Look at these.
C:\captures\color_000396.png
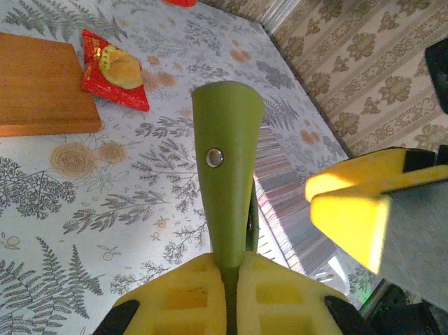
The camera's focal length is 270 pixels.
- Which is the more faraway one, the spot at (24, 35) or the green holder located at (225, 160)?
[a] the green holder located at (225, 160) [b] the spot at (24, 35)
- b
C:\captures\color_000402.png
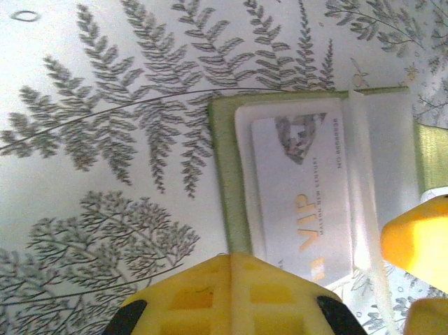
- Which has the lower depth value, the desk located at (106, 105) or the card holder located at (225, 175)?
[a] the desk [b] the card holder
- a
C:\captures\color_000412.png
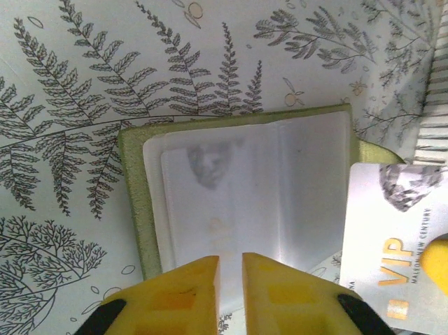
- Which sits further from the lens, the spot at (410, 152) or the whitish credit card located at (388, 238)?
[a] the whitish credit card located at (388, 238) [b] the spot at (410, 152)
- b
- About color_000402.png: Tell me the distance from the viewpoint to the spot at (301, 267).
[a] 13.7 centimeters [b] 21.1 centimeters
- a
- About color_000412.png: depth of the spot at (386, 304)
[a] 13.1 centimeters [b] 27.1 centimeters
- a
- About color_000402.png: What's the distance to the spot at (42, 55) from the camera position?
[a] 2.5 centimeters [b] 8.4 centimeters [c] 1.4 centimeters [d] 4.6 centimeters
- b
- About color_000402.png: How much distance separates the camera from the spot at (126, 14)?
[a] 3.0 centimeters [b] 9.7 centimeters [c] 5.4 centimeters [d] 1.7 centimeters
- b
